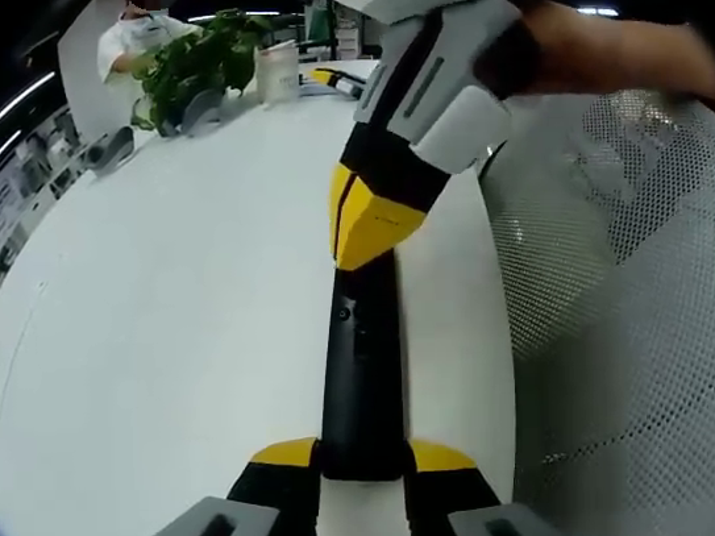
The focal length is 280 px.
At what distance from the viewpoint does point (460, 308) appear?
16.5 cm

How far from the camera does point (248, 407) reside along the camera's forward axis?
0.13 m

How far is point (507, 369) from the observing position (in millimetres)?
136

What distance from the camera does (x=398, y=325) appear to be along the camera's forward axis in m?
0.15

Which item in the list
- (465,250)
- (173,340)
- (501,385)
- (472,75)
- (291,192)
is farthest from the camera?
(291,192)

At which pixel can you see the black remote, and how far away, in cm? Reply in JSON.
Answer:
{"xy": [361, 385], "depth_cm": 12.2}

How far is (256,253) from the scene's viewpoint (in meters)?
0.20

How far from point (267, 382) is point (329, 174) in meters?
0.21

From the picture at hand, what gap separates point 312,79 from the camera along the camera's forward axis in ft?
1.74

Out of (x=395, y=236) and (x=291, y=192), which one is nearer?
(x=395, y=236)

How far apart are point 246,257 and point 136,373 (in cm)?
12.5

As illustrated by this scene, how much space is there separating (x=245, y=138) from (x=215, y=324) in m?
0.31

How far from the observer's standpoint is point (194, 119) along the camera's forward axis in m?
0.43

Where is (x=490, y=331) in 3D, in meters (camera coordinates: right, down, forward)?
(0.081, 0.037, 0.153)

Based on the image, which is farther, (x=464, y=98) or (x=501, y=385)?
(x=501, y=385)

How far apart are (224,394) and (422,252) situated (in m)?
0.16

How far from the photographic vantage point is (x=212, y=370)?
0.476 feet

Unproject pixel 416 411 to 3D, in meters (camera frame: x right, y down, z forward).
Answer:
(0.030, 0.073, 0.126)
